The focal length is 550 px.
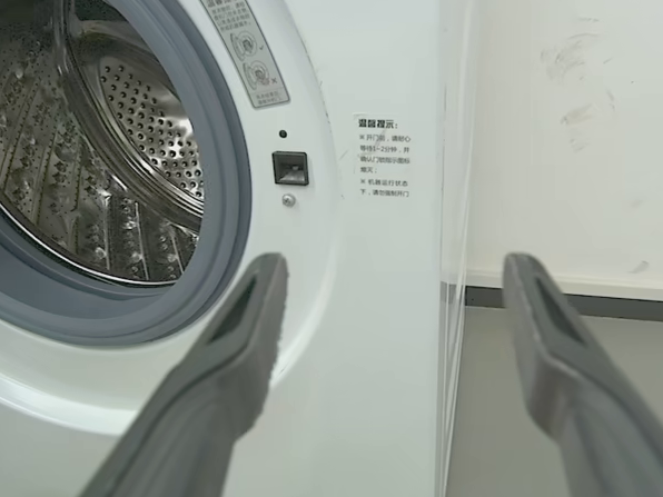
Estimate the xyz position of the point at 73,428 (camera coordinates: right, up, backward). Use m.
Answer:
(-0.233, -0.164, -0.516)

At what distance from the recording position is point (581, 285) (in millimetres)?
935

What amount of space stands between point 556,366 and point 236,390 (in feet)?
0.16

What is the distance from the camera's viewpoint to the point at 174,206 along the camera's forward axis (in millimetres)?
844

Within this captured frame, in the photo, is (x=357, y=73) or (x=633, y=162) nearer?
(x=357, y=73)

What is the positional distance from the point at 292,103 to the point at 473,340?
0.70 metres

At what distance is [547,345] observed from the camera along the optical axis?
8.5 centimetres

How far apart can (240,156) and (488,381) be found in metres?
0.63

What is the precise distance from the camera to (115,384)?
1.647ft

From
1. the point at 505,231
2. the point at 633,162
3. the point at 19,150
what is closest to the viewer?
the point at 19,150

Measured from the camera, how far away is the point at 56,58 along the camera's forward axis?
78.3 centimetres

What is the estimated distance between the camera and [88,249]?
2.397ft

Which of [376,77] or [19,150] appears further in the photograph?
[19,150]

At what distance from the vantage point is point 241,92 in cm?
34.0

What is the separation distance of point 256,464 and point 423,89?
0.34 metres

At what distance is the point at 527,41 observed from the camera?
80.1 cm

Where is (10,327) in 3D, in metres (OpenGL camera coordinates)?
(-0.285, -0.070, -0.509)

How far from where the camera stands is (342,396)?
0.41 m

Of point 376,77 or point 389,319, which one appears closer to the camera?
point 376,77

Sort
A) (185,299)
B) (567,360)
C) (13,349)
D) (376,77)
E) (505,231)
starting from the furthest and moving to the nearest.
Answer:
(505,231) → (13,349) → (185,299) → (376,77) → (567,360)

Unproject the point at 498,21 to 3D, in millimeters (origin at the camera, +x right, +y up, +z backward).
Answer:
(255, 348, -801)

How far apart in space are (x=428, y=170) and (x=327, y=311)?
4.90 inches

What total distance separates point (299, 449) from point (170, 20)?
1.081ft
